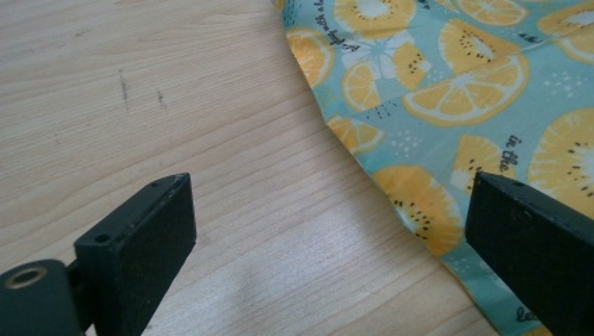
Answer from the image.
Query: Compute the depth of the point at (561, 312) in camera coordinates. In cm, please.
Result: 6.5 cm.
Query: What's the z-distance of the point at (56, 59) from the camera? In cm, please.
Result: 21.5 cm.
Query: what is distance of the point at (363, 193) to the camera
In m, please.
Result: 0.156 m.
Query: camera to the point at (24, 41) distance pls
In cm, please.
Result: 22.5 cm.
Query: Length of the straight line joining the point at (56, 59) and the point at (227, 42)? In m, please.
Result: 0.122 m.
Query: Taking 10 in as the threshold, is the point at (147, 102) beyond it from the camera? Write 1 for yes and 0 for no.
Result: 0
